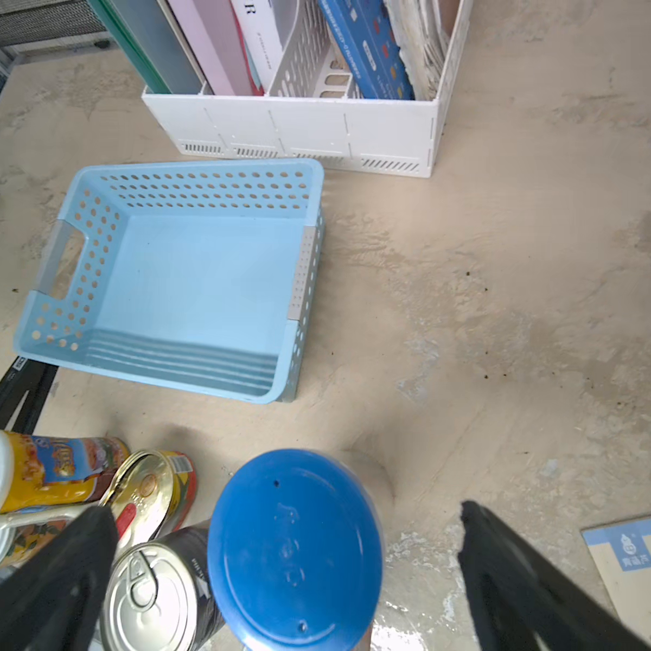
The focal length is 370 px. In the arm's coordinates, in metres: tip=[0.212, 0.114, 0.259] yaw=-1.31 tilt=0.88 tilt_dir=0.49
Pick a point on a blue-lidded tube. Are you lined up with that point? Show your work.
Blue-lidded tube: pixel (294, 547)
Spot straight below the gripper: (320, 515)
Offset right in the image ≈ -0.010 m
Offset up in the image ≈ -0.010 m
Image right, in the arm's axes = (cos(yaw), sin(yaw)) = (cos(-1.31), sin(-1.31)) = (0.258, -0.966)
Image up, in the arm's axes = (-sin(yaw), cos(yaw)) = (0.966, 0.258)
Move = offset right × image right + offset up × image up = -0.010 × (0.258, -0.966) + (-0.010) × (0.966, 0.258) = (-0.012, 0.007) m
Goal = tip + move = (0.212, 0.114) + (-0.012, 0.007) = (0.200, 0.121) m
Distance to move = √((-0.012)² + 0.007²) = 0.014 m
Lined up (within 0.02 m)? 0.014 < 0.02, so yes
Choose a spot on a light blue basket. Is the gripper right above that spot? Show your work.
Light blue basket: pixel (199, 282)
Spot straight below the gripper: (320, 515)
Offset right in the image ≈ -0.173 m
Offset up in the image ≈ 0.215 m
Image right, in the arm's axes = (cos(yaw), sin(yaw)) = (cos(-1.31), sin(-1.31)) = (0.258, -0.966)
Image up, in the arm's axes = (-sin(yaw), cos(yaw)) = (0.966, 0.258)
Move = offset right × image right + offset up × image up = -0.173 × (0.258, -0.966) + 0.215 × (0.966, 0.258) = (0.163, 0.223) m
Goal = tip + move = (0.212, 0.114) + (0.163, 0.223) = (0.375, 0.337) m
Distance to move = √(0.163² + 0.223²) = 0.276 m
Lined up (within 0.02 m)? 0.276 ≥ 0.02, so no
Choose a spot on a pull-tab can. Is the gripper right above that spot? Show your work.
Pull-tab can: pixel (153, 597)
Spot straight below the gripper: (320, 515)
Offset right in the image ≈ -0.129 m
Offset up in the image ≈ -0.054 m
Image right, in the arm's axes = (cos(yaw), sin(yaw)) = (cos(-1.31), sin(-1.31)) = (0.258, -0.966)
Image up, in the arm's axes = (-sin(yaw), cos(yaw)) = (0.966, 0.258)
Move = offset right × image right + offset up × image up = -0.129 × (0.258, -0.966) + (-0.054) × (0.966, 0.258) = (-0.085, 0.111) m
Goal = tip + move = (0.212, 0.114) + (-0.085, 0.111) = (0.127, 0.225) m
Distance to move = √((-0.085)² + 0.111²) = 0.140 m
Lined up (within 0.02 m)? 0.140 ≥ 0.02, so no
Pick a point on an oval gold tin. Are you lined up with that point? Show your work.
Oval gold tin: pixel (148, 484)
Spot straight below the gripper: (320, 515)
Offset right in the image ≈ -0.189 m
Offset up in the image ≈ 0.008 m
Image right, in the arm's axes = (cos(yaw), sin(yaw)) = (cos(-1.31), sin(-1.31)) = (0.258, -0.966)
Image up, in the arm's axes = (-sin(yaw), cos(yaw)) = (0.966, 0.258)
Move = offset right × image right + offset up × image up = -0.189 × (0.258, -0.966) + 0.008 × (0.966, 0.258) = (-0.041, 0.185) m
Goal = tip + move = (0.212, 0.114) + (-0.041, 0.185) = (0.171, 0.299) m
Distance to move = √((-0.041)² + 0.185²) = 0.189 m
Lined up (within 0.02 m)? 0.189 ≥ 0.02, so no
